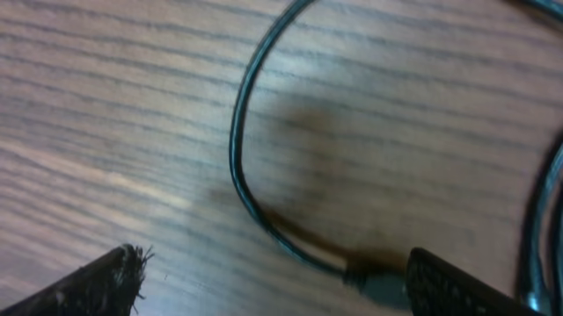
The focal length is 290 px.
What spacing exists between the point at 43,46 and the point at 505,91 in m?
0.198

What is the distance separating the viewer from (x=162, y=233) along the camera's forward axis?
132 millimetres

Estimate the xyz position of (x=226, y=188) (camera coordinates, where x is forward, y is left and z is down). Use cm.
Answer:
(12.7, 2.3, 1.4)

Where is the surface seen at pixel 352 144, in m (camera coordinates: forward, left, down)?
(0.122, -0.031, -0.005)

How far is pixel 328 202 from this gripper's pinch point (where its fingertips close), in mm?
41

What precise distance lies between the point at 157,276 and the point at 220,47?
10.9 cm

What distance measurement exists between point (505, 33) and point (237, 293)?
15.9 cm

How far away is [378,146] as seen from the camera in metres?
0.121

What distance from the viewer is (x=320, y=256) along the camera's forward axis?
0.423ft

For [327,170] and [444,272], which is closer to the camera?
[444,272]

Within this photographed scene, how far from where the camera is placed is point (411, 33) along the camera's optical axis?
0.377 feet

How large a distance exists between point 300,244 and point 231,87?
0.076m

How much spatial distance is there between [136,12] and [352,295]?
15.7 cm

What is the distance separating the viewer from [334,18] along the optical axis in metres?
0.116

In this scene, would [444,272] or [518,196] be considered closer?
[444,272]

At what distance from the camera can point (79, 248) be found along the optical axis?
13.6 centimetres

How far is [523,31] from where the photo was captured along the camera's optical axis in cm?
11.2

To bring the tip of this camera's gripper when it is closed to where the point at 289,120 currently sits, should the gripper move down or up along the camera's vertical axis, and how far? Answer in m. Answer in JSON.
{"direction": "up", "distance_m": 0.050}

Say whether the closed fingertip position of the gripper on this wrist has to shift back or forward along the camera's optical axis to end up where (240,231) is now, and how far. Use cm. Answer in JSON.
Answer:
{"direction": "forward", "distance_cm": 3.5}

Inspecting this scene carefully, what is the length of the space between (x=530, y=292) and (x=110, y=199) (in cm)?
19.2

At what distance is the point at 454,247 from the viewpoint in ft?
0.410

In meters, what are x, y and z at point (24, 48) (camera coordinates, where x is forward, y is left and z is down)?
(0.125, 0.112, -0.048)

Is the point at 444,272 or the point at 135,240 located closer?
the point at 444,272

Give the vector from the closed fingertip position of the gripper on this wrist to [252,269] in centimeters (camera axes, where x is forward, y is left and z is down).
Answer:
(3.7, 1.2, 1.8)

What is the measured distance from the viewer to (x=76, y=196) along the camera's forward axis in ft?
0.434
